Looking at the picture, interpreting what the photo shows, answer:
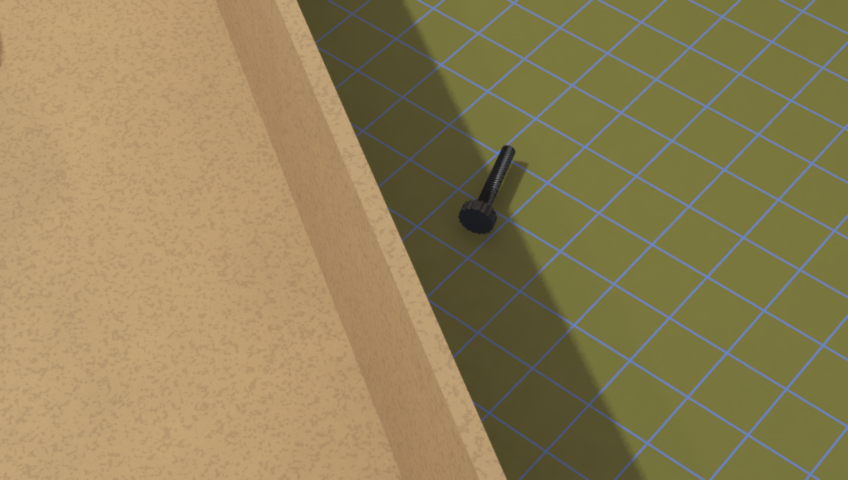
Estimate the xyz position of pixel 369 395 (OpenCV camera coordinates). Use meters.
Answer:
(-0.013, 0.037, 0.387)

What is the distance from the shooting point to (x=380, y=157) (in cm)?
44.0

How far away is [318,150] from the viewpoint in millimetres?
366

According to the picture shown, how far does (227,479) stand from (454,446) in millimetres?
88

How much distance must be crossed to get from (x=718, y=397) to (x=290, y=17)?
13.5cm

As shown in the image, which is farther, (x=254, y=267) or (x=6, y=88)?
(x=6, y=88)

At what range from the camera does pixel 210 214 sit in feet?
1.390

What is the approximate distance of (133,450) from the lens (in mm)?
377

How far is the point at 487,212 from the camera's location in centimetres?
41.6

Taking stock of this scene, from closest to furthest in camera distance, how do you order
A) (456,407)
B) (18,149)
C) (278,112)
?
(456,407)
(278,112)
(18,149)

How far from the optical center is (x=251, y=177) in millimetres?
432

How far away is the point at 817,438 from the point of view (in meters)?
0.381

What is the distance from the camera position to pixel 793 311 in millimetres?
405

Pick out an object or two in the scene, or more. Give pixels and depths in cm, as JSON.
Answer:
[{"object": "bolt", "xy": [481, 208], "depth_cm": 41.6}]

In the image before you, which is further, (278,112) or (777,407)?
(278,112)

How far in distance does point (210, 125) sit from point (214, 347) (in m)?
0.076

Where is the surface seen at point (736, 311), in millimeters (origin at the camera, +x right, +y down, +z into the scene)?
(78, 18, 405)

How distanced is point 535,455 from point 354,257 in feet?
0.217
